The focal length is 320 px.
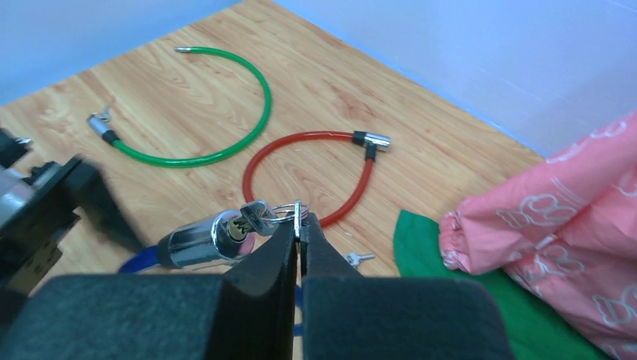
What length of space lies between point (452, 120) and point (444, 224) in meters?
0.24

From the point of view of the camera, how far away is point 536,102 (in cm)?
52.1

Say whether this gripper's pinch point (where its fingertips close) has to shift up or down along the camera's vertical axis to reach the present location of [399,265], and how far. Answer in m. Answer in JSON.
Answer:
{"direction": "down", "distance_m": 0.095}

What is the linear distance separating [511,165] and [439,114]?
15.2cm

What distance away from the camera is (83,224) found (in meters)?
0.43

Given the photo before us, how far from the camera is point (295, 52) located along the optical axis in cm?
68.1

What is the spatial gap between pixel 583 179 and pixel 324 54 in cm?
53.8

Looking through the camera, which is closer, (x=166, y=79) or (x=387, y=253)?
(x=387, y=253)

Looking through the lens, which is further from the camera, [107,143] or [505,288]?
[107,143]

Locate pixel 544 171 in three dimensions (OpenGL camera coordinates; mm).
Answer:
(200, 6, -279)

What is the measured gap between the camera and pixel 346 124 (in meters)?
0.57

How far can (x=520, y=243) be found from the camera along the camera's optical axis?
34.4 cm

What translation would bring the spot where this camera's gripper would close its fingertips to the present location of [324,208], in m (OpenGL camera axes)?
(0.018, -0.025, -0.323)

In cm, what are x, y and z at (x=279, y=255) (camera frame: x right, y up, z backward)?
(-1.0, -2.2, -9.3)

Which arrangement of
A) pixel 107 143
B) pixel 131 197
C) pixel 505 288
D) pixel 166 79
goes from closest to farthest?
pixel 505 288 < pixel 131 197 < pixel 107 143 < pixel 166 79

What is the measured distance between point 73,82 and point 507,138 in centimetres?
79.8

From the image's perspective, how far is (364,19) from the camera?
654mm

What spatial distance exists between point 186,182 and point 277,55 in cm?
34.2

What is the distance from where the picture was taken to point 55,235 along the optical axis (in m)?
0.23

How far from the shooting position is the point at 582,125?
1.622 ft

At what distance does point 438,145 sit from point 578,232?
28.5cm

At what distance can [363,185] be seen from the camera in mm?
488

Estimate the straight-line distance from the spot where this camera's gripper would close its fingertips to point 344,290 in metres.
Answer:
0.12

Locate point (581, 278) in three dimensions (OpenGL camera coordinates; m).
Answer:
(0.275, -0.104, -0.331)

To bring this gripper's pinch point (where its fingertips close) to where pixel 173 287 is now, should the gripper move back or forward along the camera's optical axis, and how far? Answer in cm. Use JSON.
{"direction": "back", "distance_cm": 11.6}

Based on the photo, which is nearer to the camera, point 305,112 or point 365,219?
point 365,219

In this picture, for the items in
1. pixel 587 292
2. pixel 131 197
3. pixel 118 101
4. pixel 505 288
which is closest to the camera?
pixel 587 292
